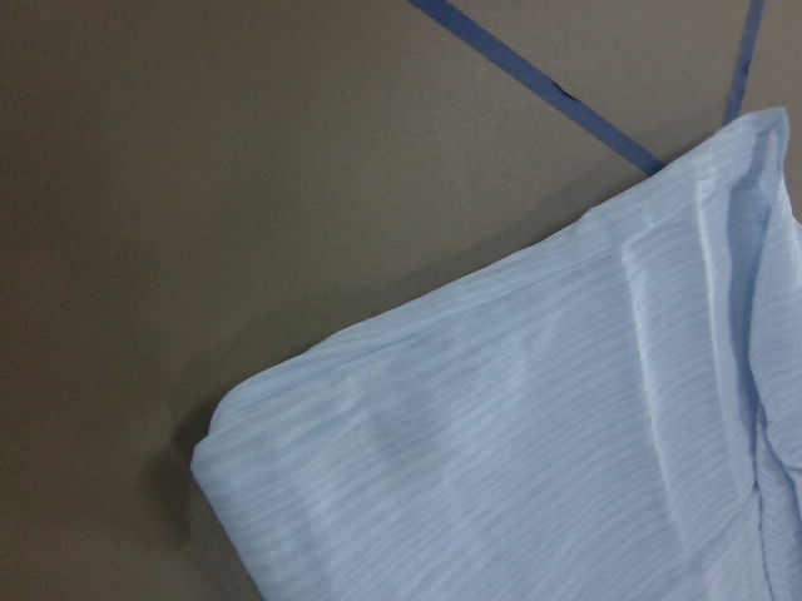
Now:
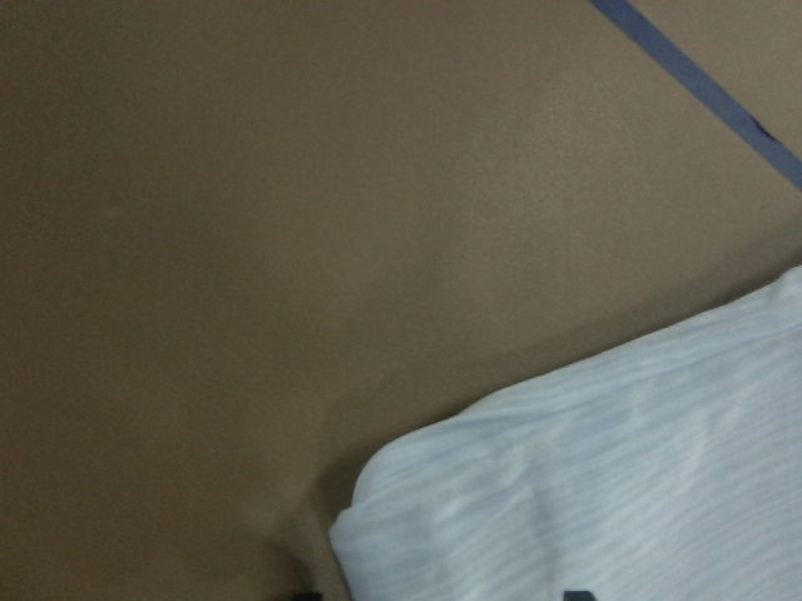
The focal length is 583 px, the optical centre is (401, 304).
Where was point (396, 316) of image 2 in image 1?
[236, 277]
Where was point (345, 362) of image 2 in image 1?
[192, 321]
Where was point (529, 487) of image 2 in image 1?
[368, 411]
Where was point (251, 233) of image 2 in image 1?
[92, 216]
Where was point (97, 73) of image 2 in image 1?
out of view
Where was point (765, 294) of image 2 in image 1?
[566, 232]
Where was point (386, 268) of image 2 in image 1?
[222, 237]
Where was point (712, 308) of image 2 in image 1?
[527, 248]
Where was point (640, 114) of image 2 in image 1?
[448, 86]
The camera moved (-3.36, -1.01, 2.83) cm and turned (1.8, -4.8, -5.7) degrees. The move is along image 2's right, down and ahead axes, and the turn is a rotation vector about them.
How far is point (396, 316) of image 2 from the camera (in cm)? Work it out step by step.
Same point in image 1: (236, 277)
Lens distortion: small
Without the rotation = (236, 277) rotated by (-1.8, 4.8, 5.7) degrees = (290, 282)
Parallax in x = 290 - 396 = -106 px
Pixels from centre = 290 - 401 = -111 px
Depth = (focal length * move right - pixels from centre * move ahead) / parallax = (583 * (-3.36) - (-111) * 2.83) / (-106) = (-1958.88 - (-314.13)) / (-106) = -1644.75 / (-106) = 15.5 cm
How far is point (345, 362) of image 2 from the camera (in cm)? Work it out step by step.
Same point in image 1: (192, 321)
Lens distortion: small
Without the rotation = (192, 321) rotated by (-1.8, 4.8, 5.7) degrees = (244, 321)
Parallax in x = 244 - 345 = -101 px
Pixels from centre = 244 - 401 = -157 px
Depth = (focal length * move right - pixels from centre * move ahead) / parallax = (583 * (-3.36) - (-157) * 2.83) / (-101) = (-1958.88 - (-444.31)) / (-101) = -1514.57 / (-101) = 15.0 cm
